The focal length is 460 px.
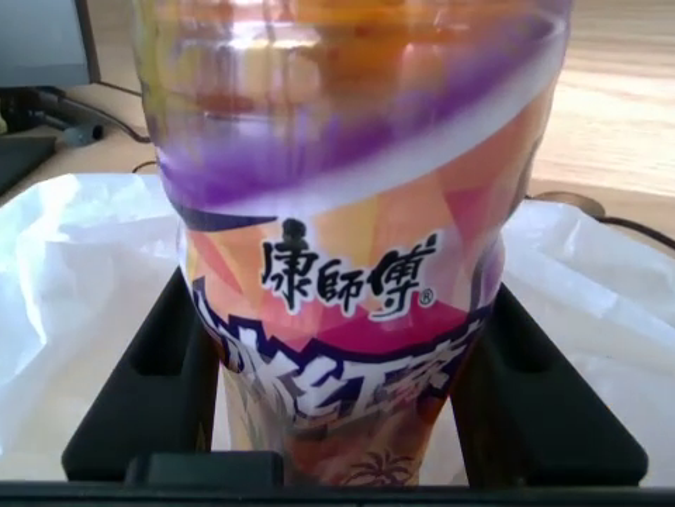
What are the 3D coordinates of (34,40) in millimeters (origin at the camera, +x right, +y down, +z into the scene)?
(-231, -163, 326)

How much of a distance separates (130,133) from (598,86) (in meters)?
0.453

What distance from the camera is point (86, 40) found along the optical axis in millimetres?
325

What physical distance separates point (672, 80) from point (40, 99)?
24.79 inches

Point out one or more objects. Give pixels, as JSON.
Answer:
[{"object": "crumpled white bag", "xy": [0, 311]}, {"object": "bottle", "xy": [352, 254]}]

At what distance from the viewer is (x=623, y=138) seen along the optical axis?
1.219ft

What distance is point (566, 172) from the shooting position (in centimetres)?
39.9

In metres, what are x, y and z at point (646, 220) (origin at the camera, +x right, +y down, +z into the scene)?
(0.225, -0.024, 0.356)

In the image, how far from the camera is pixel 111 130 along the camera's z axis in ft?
1.702

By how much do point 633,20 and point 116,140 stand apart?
48.4cm

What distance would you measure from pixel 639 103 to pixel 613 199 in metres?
0.072

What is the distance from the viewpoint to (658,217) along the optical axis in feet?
1.178

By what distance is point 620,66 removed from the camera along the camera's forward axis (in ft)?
1.129

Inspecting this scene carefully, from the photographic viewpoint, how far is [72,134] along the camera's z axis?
0.483 metres

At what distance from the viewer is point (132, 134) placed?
0.499m
